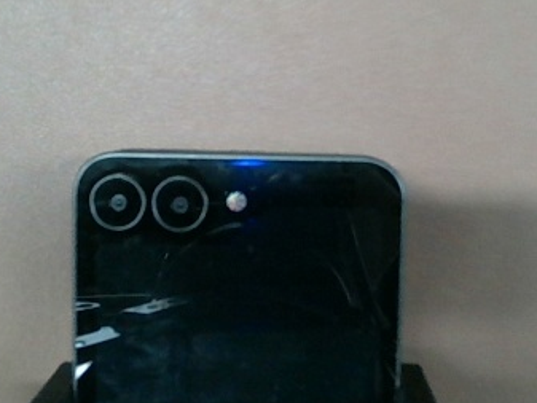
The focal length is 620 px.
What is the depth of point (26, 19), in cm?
16.2
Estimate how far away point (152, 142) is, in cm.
16.4
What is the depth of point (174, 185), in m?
0.13
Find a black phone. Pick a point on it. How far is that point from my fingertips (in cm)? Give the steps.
Where the fingertips would meet: pixel (245, 389), depth ≈ 16.4 cm
Black phone: pixel (238, 298), depth ≈ 13.6 cm
Ahead = object depth - fingertip depth = 13.6 - 16.4 = -2.8 cm
Right of the fingertips ≈ 0.0 cm
Down from the fingertips ≈ -3.0 cm
Straight-line distance = √(ahead² + right² + down²) = √((-2.8)² + 0.0² + (-3.0)²) = 4.1 cm
